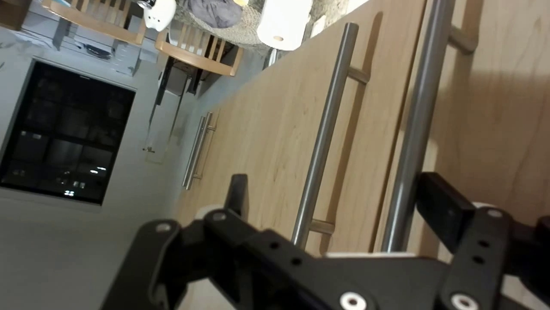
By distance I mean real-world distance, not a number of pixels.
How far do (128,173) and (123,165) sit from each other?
0.128 metres

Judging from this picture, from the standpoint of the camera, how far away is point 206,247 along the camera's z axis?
11.2 cm

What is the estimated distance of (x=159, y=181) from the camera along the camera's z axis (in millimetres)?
4412

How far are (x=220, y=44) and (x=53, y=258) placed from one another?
386.8 centimetres

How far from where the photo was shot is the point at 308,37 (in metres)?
1.168

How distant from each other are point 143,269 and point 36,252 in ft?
16.659

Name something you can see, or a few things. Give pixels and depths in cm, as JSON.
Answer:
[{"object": "silver bar handle", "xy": [419, 125], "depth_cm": 16.2}]

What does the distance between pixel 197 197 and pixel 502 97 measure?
694 millimetres

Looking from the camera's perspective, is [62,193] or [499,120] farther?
[62,193]

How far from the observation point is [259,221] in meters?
0.382

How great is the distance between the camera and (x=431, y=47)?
6.57 inches

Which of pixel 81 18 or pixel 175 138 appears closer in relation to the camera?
pixel 81 18

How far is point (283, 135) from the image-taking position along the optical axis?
15.36 inches

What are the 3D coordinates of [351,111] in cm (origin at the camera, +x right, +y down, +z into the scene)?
(6.4, -3.8, 27.2)

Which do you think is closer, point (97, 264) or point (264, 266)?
point (264, 266)

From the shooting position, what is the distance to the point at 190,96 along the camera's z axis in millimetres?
4412

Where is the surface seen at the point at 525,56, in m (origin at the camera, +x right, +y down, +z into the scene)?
(0.120, -0.048, 0.152)

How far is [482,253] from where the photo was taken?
89mm
